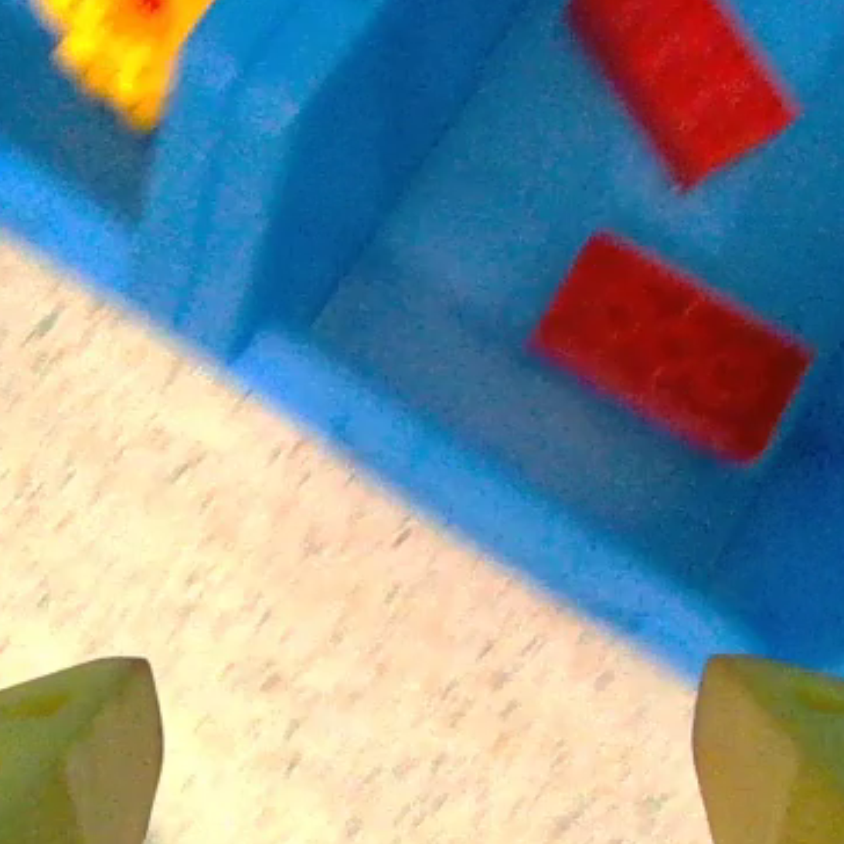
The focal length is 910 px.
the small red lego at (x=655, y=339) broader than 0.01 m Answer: Yes.
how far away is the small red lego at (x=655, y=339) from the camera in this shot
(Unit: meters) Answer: 0.228
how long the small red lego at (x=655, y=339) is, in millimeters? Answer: 63
